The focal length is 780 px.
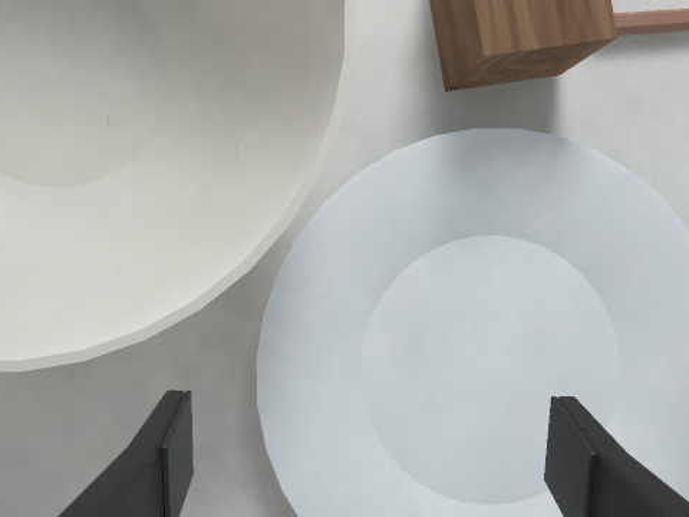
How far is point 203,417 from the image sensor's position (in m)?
0.280

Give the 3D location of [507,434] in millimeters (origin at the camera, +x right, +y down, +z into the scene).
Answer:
(61, 66, 292)

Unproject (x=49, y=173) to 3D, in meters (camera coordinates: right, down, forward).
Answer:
(-0.104, -0.030, 0.272)

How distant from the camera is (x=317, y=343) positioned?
276 mm

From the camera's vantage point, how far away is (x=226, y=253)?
9.17 inches

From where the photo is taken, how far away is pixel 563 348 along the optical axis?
0.972ft

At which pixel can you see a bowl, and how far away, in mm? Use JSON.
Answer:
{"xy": [83, 165], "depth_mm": 273}

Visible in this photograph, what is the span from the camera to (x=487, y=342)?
0.958ft

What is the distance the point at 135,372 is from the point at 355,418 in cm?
8.1

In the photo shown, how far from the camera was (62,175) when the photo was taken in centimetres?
27.2

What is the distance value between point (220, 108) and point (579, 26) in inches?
4.87

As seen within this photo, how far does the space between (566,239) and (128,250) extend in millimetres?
160

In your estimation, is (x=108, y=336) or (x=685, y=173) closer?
(x=108, y=336)

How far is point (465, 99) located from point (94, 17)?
140mm

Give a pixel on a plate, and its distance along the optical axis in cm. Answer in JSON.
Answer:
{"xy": [487, 328], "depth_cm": 29.2}

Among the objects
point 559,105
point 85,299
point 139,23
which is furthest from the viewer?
point 559,105

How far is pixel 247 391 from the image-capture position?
0.283 meters

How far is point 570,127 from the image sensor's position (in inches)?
11.97

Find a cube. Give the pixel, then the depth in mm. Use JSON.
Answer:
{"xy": [517, 38], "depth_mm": 253}

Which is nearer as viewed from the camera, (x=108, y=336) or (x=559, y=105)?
(x=108, y=336)
